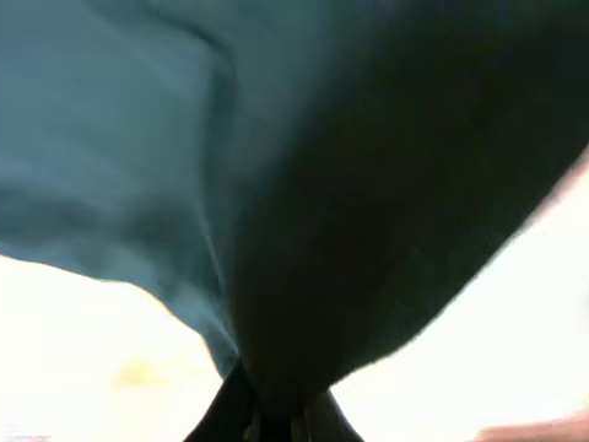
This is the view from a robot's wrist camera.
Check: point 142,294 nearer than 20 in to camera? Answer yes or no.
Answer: Yes.
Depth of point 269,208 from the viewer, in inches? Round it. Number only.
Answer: 7
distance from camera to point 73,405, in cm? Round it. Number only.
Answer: 32
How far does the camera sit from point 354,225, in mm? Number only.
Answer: 171
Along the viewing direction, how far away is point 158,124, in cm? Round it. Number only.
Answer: 18
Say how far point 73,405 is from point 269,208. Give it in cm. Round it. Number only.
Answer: 27
